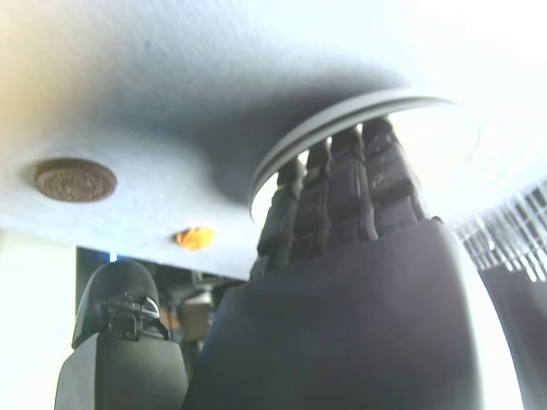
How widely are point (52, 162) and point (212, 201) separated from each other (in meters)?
0.12

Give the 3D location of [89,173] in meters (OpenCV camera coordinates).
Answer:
(-0.116, -0.020, 0.188)

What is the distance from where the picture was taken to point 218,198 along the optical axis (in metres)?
0.27

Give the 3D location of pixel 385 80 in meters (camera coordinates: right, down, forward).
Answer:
(0.073, -0.082, 0.185)

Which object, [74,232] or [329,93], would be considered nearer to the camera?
[329,93]

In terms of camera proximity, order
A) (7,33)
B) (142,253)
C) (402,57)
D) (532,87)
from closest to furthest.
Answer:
1. (7,33)
2. (402,57)
3. (532,87)
4. (142,253)

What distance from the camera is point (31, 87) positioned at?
0.14 m

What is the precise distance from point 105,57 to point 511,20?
0.751 ft

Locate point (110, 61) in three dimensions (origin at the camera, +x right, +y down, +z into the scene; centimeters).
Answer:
(-7.3, -6.4, 13.4)

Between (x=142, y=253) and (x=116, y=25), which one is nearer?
(x=116, y=25)

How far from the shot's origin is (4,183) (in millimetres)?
185

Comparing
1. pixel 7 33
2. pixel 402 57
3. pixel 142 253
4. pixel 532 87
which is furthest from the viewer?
pixel 142 253

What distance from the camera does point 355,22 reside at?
14.5cm

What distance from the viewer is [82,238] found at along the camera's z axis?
0.894 ft

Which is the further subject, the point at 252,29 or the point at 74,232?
the point at 74,232

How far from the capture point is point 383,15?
0.14m

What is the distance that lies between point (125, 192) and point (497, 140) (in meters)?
0.38

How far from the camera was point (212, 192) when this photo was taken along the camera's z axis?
0.26 meters

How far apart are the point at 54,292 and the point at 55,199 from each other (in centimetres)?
32.7

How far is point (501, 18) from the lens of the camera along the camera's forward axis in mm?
163

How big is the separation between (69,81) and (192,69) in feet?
0.18

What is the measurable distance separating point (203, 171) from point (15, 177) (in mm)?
114

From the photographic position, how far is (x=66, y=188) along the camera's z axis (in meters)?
0.20
